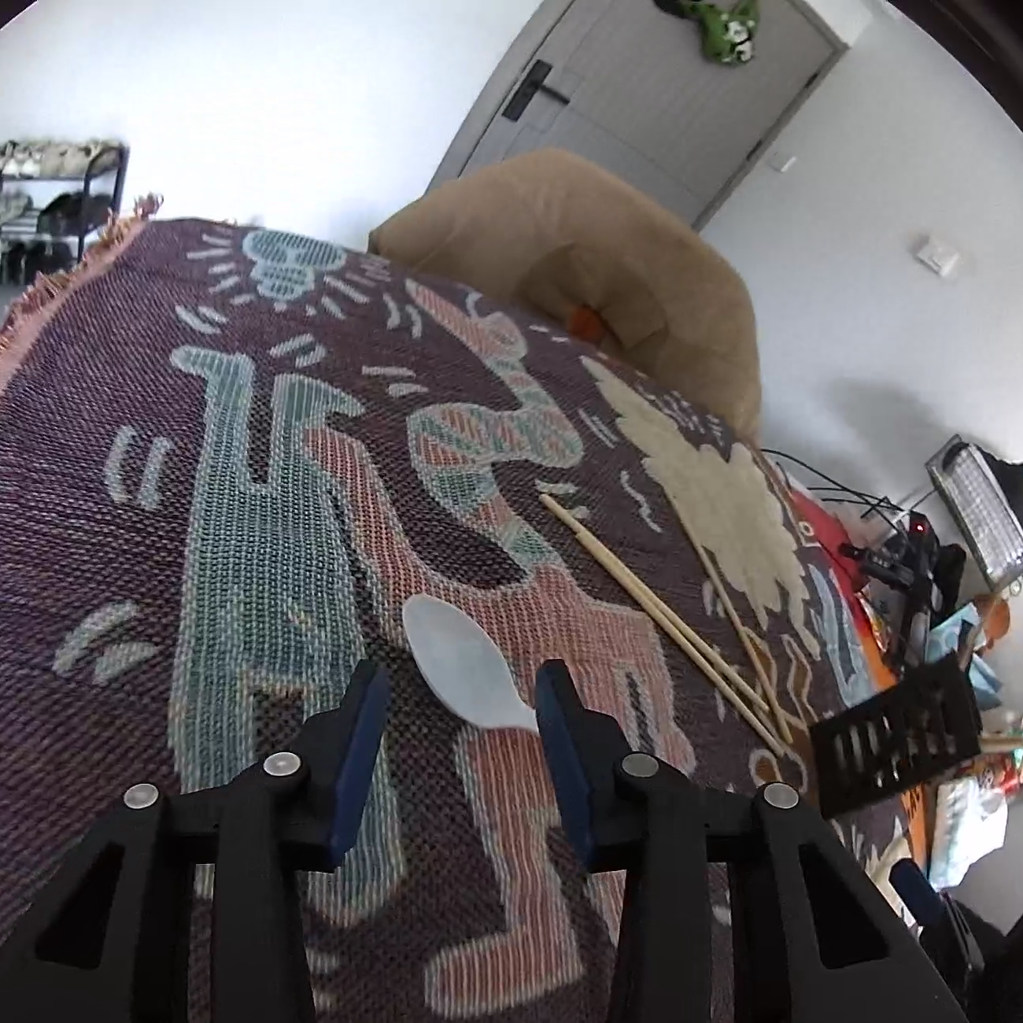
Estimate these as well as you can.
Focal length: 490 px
quick one: does the patterned cloth at pixel x=185, y=492 move right or left to get to the chopstick at pixel x=635, y=588? Format: JSON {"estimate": "right"}
Given the patterned cloth at pixel x=185, y=492, is the white plastic spoon at pixel x=460, y=662 down or up from it in the picture? Format: JSON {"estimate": "down"}
Going from the white plastic spoon at pixel x=460, y=662 to the chopstick at pixel x=635, y=588, what are the camera-frame left/right, up/down and forward/back distances? Give it in millimeters. Count right and down and forward as positive. Format: JSON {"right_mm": 90, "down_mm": -18, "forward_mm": 76}
With the camera as the reference point, is the chopstick at pixel x=635, y=588 farther or closer than the patterned cloth at pixel x=185, y=492? Format: JSON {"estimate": "farther"}
